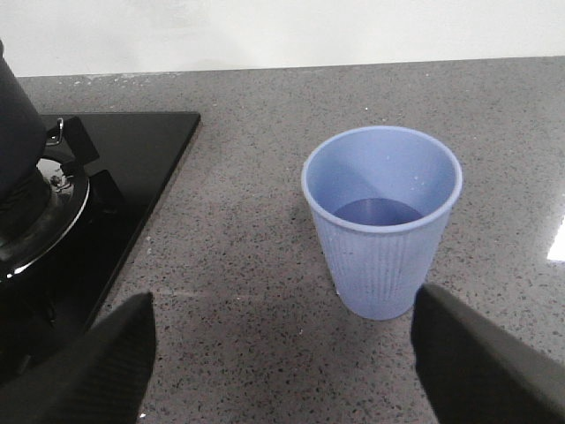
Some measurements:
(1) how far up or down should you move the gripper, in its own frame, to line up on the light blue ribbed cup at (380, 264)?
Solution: 0.038 meters down
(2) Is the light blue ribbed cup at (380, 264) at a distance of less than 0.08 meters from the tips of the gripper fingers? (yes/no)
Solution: No
